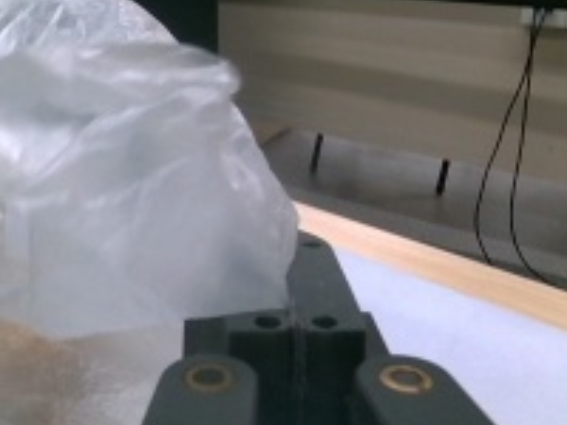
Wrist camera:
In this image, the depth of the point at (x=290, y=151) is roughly 2.48 m.
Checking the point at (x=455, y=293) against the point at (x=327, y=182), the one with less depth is the point at (x=455, y=293).
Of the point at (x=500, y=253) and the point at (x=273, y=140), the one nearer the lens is the point at (x=500, y=253).
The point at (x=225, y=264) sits 0.10 m from the camera.
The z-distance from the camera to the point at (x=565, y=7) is 0.97 m.
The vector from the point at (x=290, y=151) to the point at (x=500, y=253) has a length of 1.00 m.
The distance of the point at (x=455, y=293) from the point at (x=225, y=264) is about 0.36 m.
